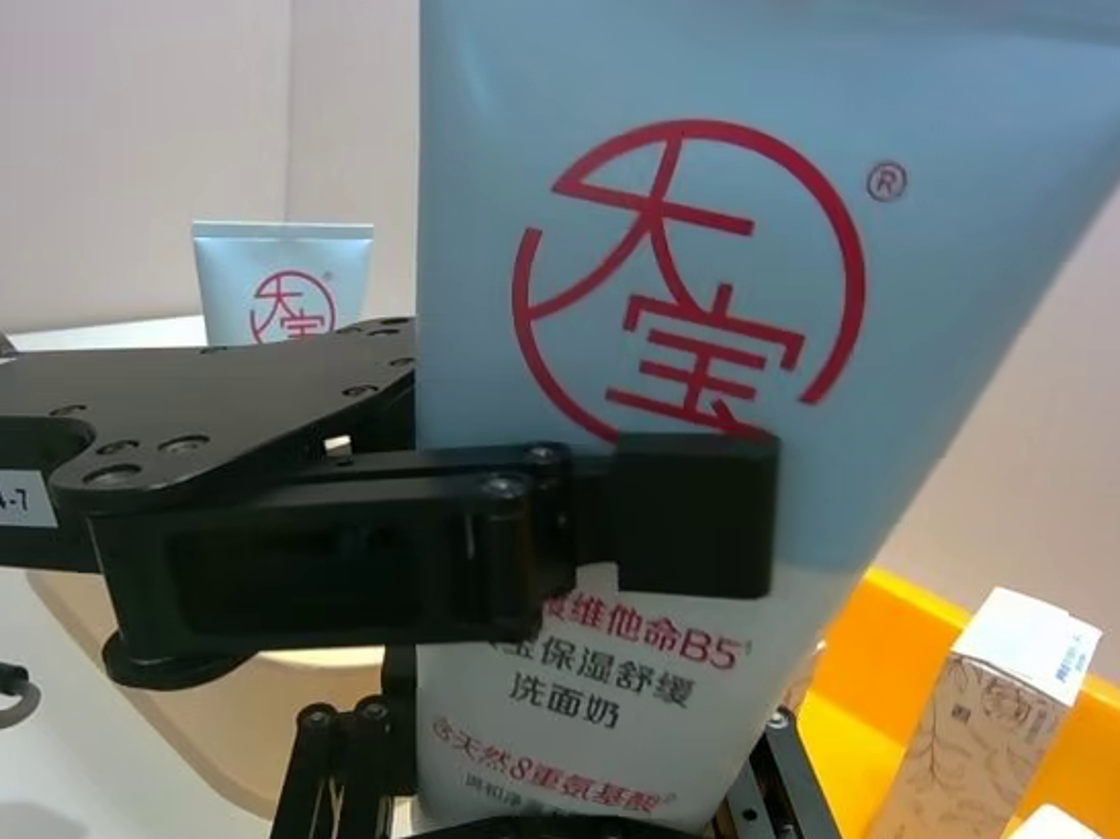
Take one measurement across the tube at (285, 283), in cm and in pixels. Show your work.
True size ~ 6.9 cm
Edge pixels: (201, 283), (365, 283)
Size in the image = 365 - 201 = 164 px
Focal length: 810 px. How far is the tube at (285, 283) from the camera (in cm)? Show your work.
Depth = focal length * true size / size in the image = 810 * 6.9 / 164 = 34.1 cm
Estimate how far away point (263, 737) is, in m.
0.26
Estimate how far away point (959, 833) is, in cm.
27.0
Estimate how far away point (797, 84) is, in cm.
7.0
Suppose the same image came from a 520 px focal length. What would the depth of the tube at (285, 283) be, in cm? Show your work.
Depth = focal length * true size / size in the image = 520 * 6.9 / 164 = 21.9 cm
